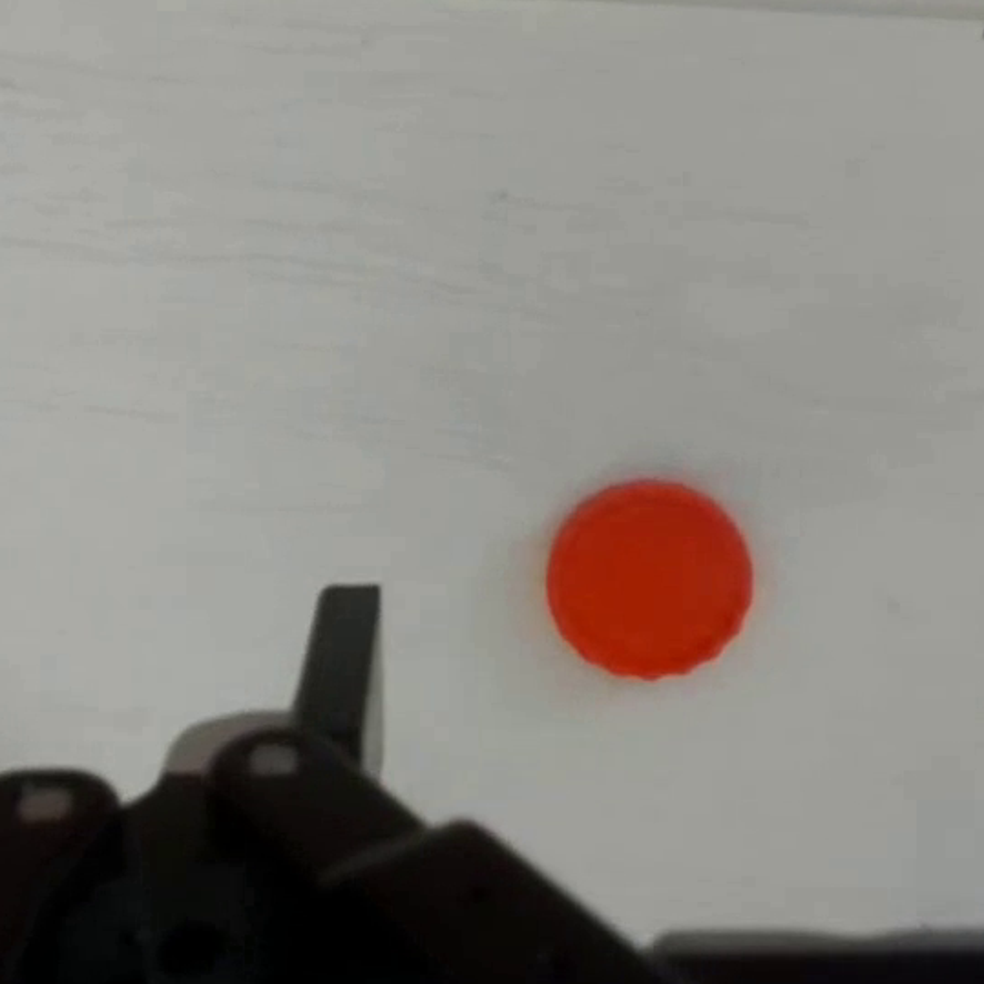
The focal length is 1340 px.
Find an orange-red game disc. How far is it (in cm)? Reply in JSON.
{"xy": [649, 581], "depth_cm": 20.9}
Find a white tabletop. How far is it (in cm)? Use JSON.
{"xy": [194, 261], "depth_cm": 20.5}
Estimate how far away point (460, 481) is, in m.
0.211
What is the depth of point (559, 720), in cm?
22.1
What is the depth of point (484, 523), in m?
0.213
